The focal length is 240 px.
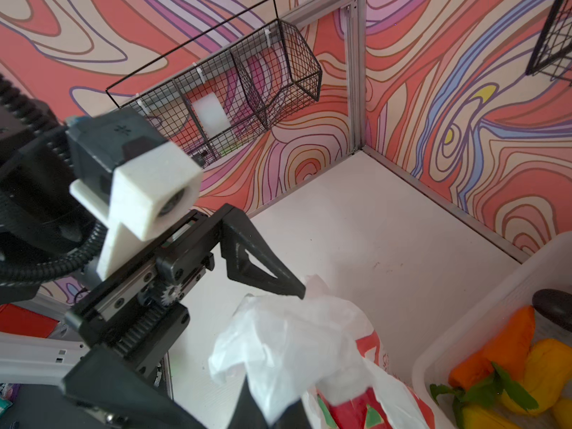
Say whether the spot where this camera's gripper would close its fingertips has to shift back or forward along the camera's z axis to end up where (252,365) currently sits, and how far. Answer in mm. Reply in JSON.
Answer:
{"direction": "back", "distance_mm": 20}

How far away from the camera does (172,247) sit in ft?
0.51

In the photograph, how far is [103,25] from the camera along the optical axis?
0.39m

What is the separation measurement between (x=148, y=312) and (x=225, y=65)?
0.47 meters

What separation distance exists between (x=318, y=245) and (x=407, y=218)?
0.719 feet

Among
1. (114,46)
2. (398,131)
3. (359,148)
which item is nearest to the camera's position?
(114,46)

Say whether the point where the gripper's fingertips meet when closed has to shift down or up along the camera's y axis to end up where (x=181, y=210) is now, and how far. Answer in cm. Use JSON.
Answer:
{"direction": "up", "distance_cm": 5.2}

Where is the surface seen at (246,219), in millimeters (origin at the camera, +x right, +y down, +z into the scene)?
(-33, 4, 190)

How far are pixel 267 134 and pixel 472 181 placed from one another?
48.2cm

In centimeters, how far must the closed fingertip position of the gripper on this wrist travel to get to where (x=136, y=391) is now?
6.6

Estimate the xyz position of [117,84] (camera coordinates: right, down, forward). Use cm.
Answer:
(-31.2, -22.5, 42.1)

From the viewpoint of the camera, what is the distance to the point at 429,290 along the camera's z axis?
486mm

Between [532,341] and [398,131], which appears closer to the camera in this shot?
[532,341]

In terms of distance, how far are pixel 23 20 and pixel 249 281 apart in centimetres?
51.7

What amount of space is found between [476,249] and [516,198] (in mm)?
109

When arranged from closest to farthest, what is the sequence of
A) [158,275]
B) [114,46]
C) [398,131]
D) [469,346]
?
[158,275], [469,346], [114,46], [398,131]

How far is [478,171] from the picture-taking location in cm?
51.7

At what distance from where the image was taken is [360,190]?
0.68 m

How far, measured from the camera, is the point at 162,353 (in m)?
0.16

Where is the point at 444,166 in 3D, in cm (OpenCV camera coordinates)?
(36.3, -10.4, 58.1)

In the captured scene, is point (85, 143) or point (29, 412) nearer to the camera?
point (85, 143)

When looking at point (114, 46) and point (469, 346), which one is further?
point (114, 46)

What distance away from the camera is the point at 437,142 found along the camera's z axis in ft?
1.87

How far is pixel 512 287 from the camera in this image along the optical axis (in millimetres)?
366

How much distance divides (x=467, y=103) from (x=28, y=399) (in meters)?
1.13

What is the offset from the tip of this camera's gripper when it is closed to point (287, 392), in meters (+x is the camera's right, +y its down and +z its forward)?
(0.008, -0.005, -0.028)

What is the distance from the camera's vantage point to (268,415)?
0.06 metres
